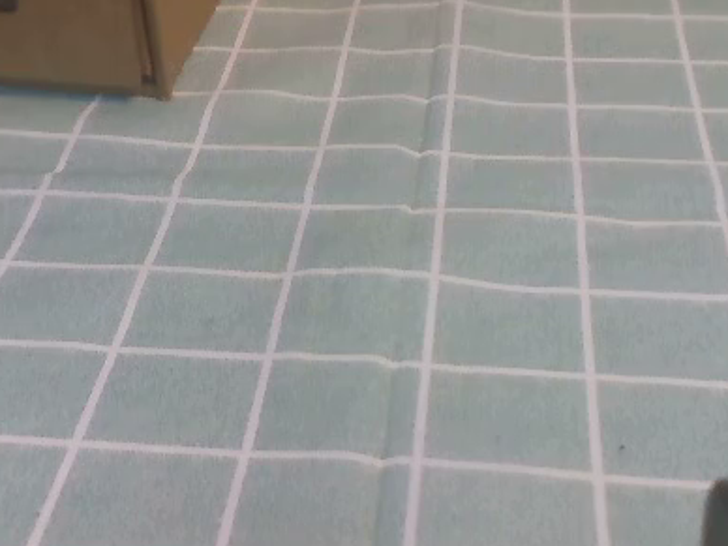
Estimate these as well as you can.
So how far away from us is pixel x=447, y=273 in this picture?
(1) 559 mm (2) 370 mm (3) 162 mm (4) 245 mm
2

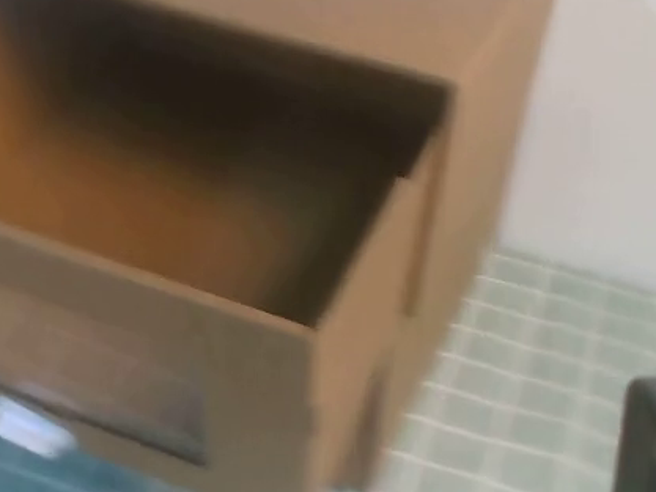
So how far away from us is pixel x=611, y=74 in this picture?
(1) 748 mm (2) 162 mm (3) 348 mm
1

